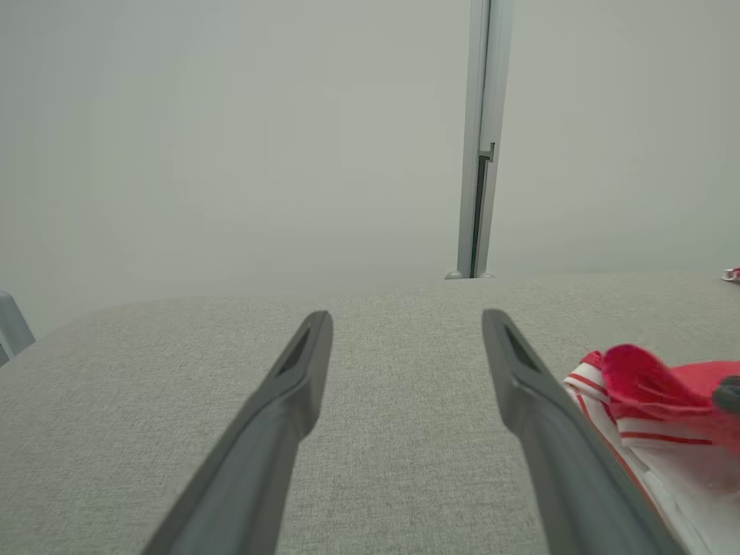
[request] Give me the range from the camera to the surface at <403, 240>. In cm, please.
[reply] 77.0
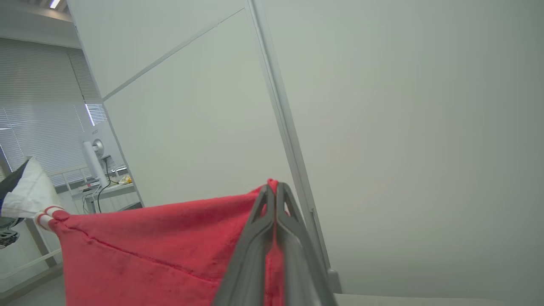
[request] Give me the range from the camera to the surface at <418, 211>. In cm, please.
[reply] 60.4
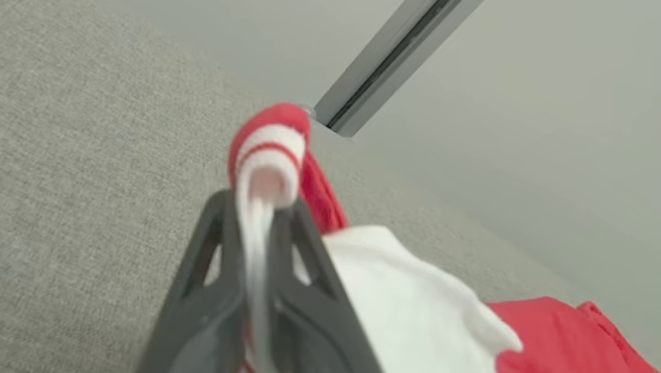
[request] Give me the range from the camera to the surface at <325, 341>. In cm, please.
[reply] 7.4
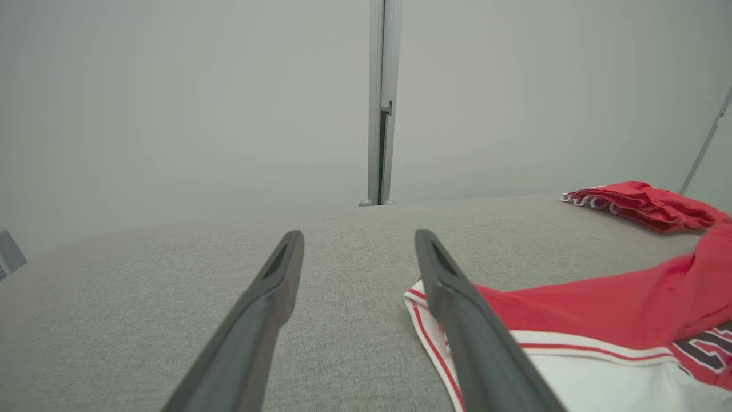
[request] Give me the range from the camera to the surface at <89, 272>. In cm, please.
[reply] 30.7
